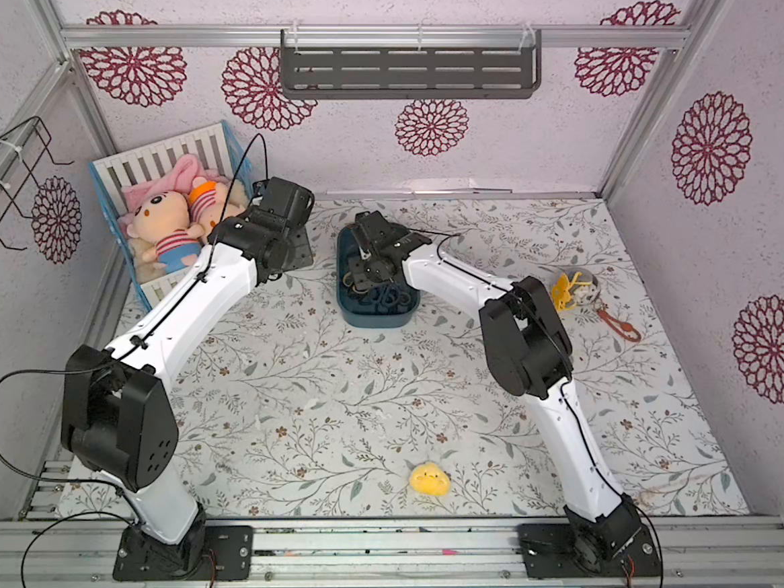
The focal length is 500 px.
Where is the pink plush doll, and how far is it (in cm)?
(156, 212), 98.5 cm
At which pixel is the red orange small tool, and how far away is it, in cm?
(620, 327), 100.8 cm
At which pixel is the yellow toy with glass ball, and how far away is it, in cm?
(573, 288), 98.9 cm
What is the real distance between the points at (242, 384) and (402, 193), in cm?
62.6
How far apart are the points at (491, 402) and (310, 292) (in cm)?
41.7
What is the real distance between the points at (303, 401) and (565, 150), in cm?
84.3
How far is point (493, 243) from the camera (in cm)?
115.7
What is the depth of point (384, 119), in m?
1.14
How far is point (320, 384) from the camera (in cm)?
93.4
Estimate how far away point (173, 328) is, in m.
0.50
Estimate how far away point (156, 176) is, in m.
1.10
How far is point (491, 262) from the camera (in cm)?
111.6
